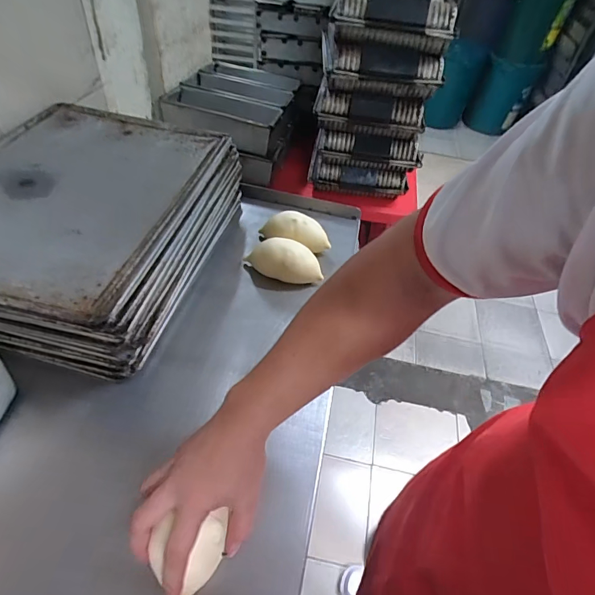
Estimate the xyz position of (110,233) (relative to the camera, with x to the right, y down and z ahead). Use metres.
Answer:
(-0.251, -0.086, 0.532)

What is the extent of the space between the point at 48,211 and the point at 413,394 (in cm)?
135.0

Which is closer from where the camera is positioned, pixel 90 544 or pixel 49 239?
pixel 90 544

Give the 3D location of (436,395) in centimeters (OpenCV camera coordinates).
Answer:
(54.2, 38.3, 154.5)

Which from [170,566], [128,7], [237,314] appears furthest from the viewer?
[128,7]

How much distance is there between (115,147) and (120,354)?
388 mm

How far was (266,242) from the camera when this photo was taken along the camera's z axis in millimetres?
692

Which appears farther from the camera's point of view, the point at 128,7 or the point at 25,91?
the point at 128,7

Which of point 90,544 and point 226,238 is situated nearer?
point 90,544

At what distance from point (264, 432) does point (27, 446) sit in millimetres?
313

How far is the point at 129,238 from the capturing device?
0.525 metres

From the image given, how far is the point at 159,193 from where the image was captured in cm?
59.8

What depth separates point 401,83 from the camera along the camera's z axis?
95.8 cm

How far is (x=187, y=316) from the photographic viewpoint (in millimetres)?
611

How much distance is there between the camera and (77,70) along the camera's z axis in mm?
830

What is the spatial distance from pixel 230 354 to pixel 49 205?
33.1 cm

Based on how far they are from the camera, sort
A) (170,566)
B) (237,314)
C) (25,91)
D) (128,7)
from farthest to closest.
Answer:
(128,7), (25,91), (237,314), (170,566)

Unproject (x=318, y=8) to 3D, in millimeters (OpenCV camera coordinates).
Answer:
(68, -953, 1306)

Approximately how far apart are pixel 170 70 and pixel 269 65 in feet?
1.284

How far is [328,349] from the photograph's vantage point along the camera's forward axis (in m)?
0.362

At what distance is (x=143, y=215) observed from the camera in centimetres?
56.0

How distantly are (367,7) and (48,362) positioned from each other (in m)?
0.926

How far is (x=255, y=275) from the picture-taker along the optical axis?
702mm
